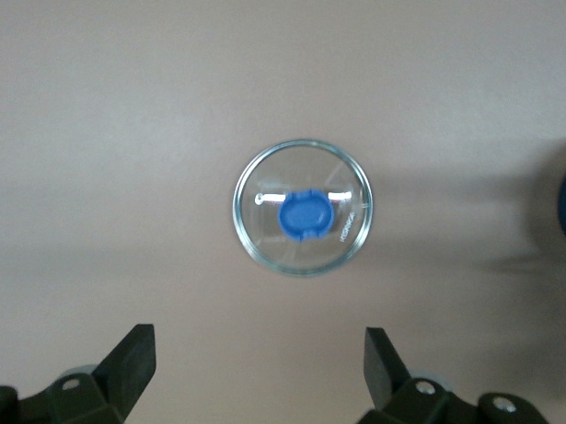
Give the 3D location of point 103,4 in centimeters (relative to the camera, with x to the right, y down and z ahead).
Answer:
(-21.1, -24.5, 41.6)

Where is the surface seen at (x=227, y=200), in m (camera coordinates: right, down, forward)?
(-0.069, -0.014, 0.449)

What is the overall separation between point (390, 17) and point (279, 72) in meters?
0.145

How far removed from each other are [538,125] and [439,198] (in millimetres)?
147

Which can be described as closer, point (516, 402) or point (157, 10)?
point (516, 402)

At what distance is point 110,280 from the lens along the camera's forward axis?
0.465 m

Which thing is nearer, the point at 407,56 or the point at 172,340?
the point at 407,56

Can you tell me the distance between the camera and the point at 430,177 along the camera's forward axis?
0.443 m

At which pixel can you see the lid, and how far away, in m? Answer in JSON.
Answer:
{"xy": [261, 186], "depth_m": 0.446}

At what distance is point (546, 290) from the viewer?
463 millimetres

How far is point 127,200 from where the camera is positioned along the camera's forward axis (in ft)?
1.476

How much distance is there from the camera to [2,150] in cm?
44.2

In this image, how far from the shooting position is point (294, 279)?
0.463 meters

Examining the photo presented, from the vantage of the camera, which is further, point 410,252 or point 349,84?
point 410,252

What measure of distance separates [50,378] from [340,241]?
440mm

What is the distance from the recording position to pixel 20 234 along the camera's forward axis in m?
0.457

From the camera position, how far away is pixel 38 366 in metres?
0.484

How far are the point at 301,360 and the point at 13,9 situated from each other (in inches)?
22.06
